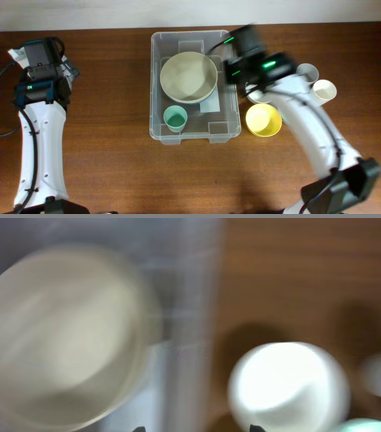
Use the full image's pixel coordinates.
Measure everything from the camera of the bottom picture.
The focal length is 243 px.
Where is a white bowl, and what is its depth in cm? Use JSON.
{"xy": [288, 393], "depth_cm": 32.5}
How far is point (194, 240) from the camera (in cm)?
36.1
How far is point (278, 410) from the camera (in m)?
0.322
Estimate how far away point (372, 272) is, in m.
0.354
